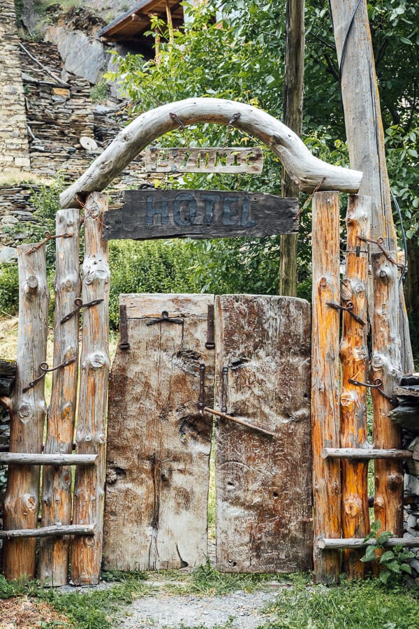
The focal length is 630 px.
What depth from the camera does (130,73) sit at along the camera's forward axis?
8.51 metres

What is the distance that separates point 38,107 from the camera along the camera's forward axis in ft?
55.0

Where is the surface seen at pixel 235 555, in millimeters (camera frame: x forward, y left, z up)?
(4277, -178, -1644)

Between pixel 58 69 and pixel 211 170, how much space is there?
18.5 metres

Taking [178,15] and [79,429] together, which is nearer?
[79,429]

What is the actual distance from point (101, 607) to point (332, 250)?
8.88 ft

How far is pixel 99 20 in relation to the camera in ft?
77.7

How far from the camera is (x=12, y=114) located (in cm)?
1566

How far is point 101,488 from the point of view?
420 centimetres

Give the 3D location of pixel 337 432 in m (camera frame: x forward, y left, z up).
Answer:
(4.21, -0.86, -0.79)

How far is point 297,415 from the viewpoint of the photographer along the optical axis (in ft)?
14.2

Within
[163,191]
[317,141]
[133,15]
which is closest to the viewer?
[163,191]

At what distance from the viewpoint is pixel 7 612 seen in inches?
144

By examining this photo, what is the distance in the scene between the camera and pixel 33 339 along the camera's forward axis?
423 cm

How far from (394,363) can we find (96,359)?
2020 mm

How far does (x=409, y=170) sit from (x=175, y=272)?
192 inches

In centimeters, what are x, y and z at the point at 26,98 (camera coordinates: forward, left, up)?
(1650, 482, 568)

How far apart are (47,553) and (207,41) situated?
267 inches

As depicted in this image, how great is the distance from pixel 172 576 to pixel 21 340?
1904mm

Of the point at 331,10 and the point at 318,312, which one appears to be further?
the point at 331,10

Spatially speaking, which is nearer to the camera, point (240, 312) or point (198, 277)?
point (240, 312)

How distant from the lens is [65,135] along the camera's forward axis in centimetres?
1667

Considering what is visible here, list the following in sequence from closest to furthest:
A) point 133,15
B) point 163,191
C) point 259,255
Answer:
point 163,191 → point 259,255 → point 133,15
